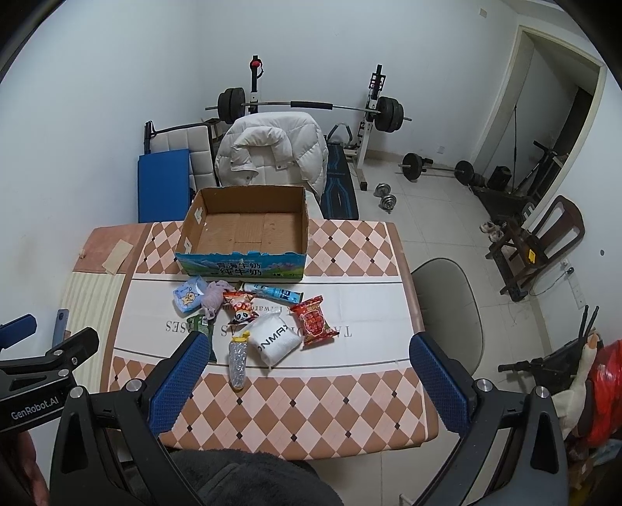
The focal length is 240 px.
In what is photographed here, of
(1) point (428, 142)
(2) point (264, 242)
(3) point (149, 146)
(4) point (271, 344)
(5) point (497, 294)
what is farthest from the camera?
(1) point (428, 142)

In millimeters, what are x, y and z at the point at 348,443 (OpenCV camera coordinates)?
(85, 395, 415)

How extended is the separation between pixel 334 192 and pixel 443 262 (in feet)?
4.18

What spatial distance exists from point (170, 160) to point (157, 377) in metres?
1.29

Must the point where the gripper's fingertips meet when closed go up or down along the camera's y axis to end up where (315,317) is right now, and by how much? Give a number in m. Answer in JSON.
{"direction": "down", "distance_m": 0.087}

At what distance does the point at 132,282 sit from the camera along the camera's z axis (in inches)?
23.14

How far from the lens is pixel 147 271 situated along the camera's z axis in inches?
24.23

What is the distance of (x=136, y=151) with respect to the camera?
0.91 metres

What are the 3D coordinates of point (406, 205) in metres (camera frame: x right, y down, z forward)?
(0.852, -0.513, 1.948)

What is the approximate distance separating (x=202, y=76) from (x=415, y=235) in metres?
2.27

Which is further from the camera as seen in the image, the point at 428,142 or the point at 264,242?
the point at 428,142

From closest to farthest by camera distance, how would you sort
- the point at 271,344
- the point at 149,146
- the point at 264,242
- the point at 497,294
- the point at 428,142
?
the point at 271,344 → the point at 264,242 → the point at 149,146 → the point at 497,294 → the point at 428,142

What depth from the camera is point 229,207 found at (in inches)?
28.96

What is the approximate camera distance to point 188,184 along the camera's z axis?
1.08 meters

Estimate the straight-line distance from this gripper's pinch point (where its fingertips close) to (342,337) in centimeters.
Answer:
45.9

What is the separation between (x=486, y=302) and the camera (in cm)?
144.3

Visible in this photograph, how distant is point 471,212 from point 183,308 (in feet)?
8.54

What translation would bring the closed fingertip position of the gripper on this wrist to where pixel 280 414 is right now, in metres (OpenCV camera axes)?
(-0.064, 0.292, 0.315)

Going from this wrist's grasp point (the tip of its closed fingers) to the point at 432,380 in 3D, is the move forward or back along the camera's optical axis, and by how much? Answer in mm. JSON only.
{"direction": "back", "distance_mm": 44}

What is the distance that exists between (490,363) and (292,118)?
193.5 cm

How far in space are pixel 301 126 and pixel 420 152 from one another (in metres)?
1.83

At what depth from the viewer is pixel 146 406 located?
0.192ft

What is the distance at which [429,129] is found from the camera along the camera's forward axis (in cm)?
201.8

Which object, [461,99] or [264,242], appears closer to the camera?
[264,242]

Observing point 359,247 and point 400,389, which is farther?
point 359,247

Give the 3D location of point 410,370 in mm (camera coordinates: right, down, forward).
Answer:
(250, 265, 515)

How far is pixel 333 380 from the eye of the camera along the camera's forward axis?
49.9cm
